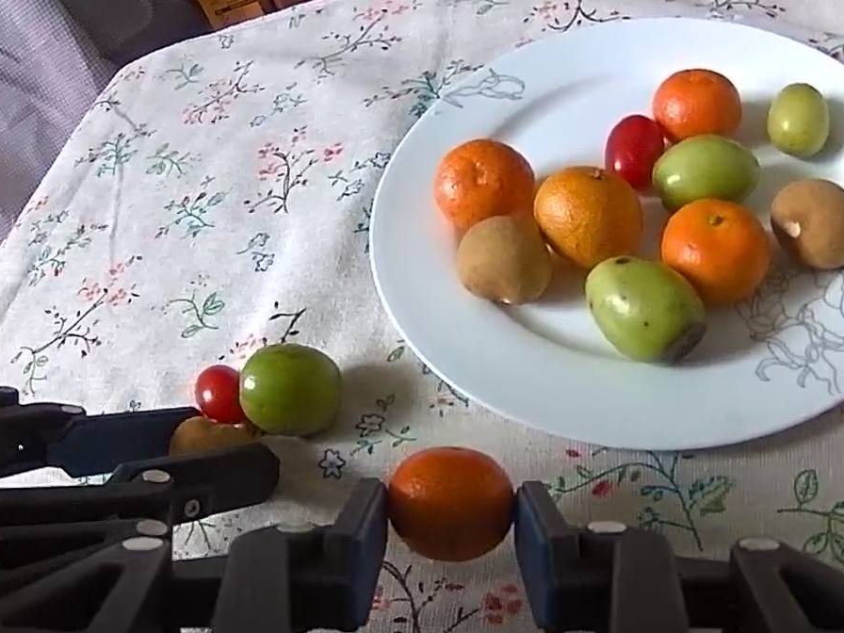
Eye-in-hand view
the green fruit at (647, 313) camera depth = 0.185 m
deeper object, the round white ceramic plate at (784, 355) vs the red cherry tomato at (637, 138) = the red cherry tomato
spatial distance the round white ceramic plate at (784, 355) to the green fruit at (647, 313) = 0.043 m
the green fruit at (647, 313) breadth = 0.035 m
